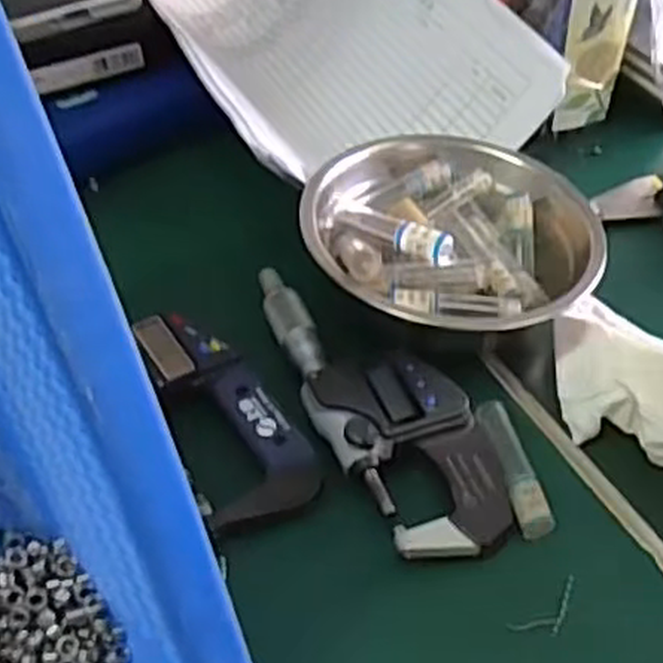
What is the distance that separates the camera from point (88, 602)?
0.312 metres

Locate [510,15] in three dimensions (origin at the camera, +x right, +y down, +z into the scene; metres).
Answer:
(0.093, -0.163, 0.467)

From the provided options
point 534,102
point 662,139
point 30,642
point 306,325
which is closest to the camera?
point 30,642

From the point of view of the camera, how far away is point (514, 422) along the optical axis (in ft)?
1.209

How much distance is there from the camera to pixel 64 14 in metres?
0.440

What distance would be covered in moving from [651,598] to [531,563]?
0.045m

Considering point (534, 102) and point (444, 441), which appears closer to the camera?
point (444, 441)

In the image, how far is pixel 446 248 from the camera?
0.379 metres

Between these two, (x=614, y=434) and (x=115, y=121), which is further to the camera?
(x=115, y=121)

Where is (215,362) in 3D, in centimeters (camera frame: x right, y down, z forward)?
(-4.6, 1.3, 38.1)

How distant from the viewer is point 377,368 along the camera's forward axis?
0.367 m

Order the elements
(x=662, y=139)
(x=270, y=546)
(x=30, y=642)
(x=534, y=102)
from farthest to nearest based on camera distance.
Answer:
(x=662, y=139) → (x=534, y=102) → (x=270, y=546) → (x=30, y=642)

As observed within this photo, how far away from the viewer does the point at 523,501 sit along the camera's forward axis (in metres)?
0.334

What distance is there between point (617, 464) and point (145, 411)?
0.214 meters

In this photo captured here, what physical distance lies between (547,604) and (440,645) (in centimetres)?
4.2

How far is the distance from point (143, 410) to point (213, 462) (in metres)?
0.138

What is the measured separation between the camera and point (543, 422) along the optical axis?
14.73 inches

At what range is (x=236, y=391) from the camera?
374 mm

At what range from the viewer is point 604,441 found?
0.365m

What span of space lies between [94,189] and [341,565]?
25.0cm

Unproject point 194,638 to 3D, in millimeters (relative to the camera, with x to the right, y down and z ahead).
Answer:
(-37, 85, 256)

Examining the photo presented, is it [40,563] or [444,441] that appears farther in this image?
[444,441]

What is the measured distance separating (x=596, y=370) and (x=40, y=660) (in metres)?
0.227
